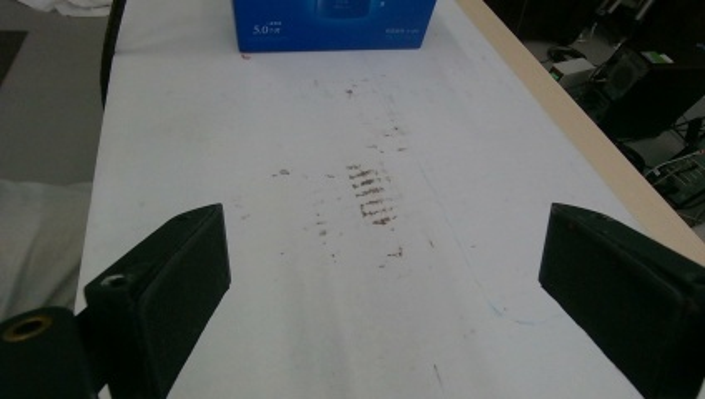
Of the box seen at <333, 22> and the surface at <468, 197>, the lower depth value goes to the surface at <468, 197>.
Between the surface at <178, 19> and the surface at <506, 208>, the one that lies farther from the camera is the surface at <178, 19>.
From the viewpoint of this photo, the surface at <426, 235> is 32.6 centimeters away.
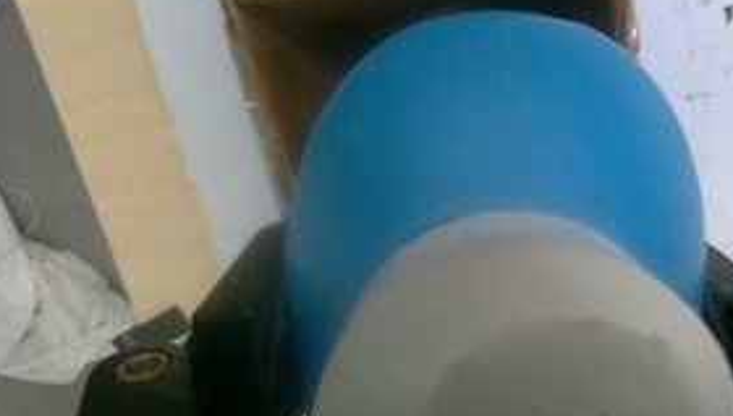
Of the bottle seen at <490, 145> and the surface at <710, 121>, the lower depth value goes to the bottle seen at <490, 145>.
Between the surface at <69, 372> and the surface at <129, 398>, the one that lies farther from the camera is the surface at <69, 372>.
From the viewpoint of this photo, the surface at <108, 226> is 38.5 centimeters away.
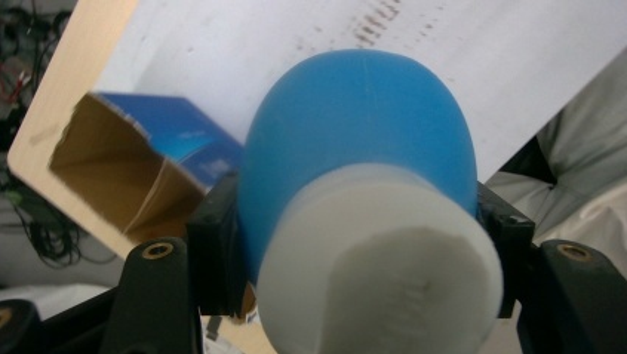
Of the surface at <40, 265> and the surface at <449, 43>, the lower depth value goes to the surface at <449, 43>.
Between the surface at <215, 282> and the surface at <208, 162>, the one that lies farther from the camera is the surface at <208, 162>.
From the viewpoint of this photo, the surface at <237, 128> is 44.3 centimeters away.
